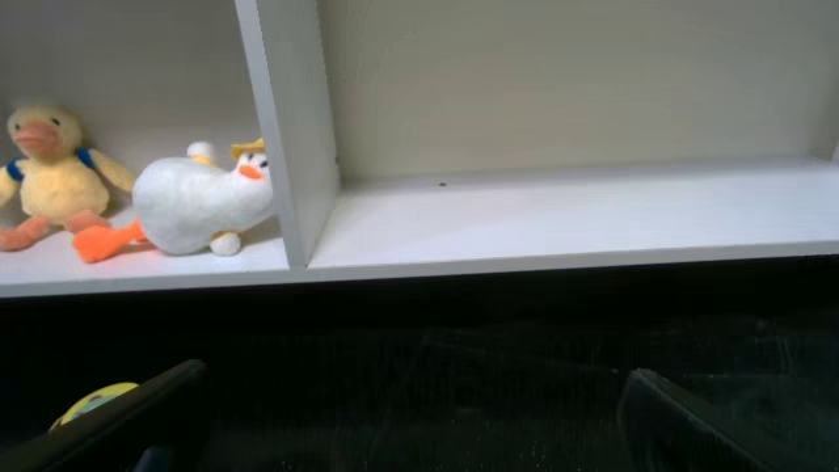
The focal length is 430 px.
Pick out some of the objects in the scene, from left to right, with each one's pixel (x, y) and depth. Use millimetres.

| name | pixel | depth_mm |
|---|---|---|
| yellow duck plush toy | [58, 181] | 380 |
| white duck plush toy | [182, 205] | 314 |

